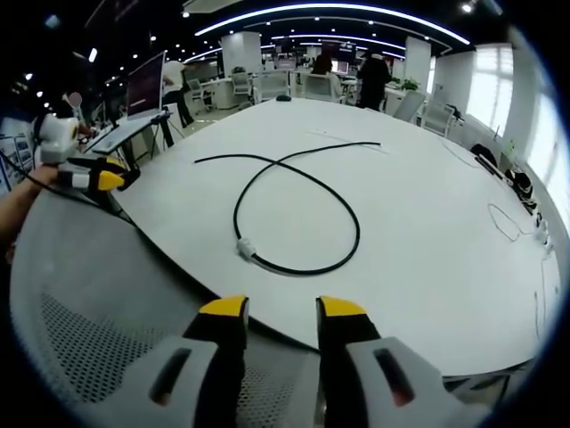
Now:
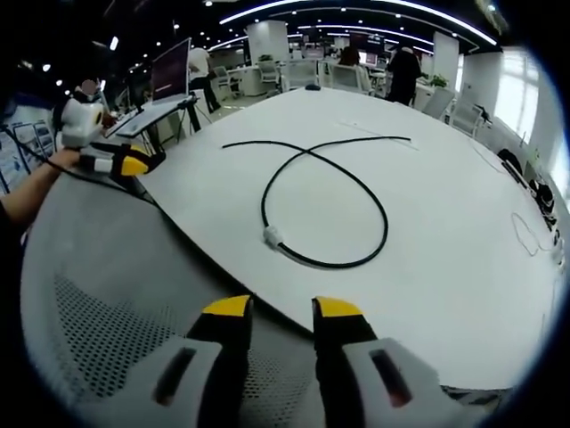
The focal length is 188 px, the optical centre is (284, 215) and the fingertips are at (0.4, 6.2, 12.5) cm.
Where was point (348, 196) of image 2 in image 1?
[319, 204]
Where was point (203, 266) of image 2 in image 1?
[181, 282]
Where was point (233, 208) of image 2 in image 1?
[206, 222]
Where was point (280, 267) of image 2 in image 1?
[255, 278]
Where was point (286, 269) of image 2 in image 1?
[260, 279]
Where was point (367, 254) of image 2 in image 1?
[340, 259]
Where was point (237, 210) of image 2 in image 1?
[210, 225]
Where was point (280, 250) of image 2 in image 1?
[254, 261]
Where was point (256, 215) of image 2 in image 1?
[229, 228]
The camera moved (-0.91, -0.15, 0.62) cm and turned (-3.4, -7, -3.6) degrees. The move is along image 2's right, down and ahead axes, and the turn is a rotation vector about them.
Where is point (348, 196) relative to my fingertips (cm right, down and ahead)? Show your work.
Match in image 1: (319, 204)
Lens distortion: small
Without the rotation = (319, 204) rotated by (3.4, 7, 3.6) degrees = (345, 195)
Disparity in x = 345 - 348 = -3 px, too small to triangulate
Depth by eye ≈ 33.0 cm
Right of the camera ≈ 11.7 cm
Down from the camera ≈ -3.5 cm
Offset = (right, down, depth) - fingertips = (11.7, -3.5, 33.0) - (0.4, 6.2, 12.5) = (11.3, -9.7, 20.5) cm
Would closing now pinch that exact spot? no
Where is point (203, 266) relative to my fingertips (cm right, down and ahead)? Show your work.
Match in image 1: (181, 282)
Lens distortion: too large to triangulate
Depth by eye ≈ 25.9 cm
Right of the camera ≈ -12.3 cm
Down from the camera ≈ 7.6 cm
Offset = (right, down, depth) - fingertips = (-12.3, 7.6, 25.9) - (0.4, 6.2, 12.5) = (-12.7, 1.4, 13.4) cm
Would closing now pinch that exact spot? no
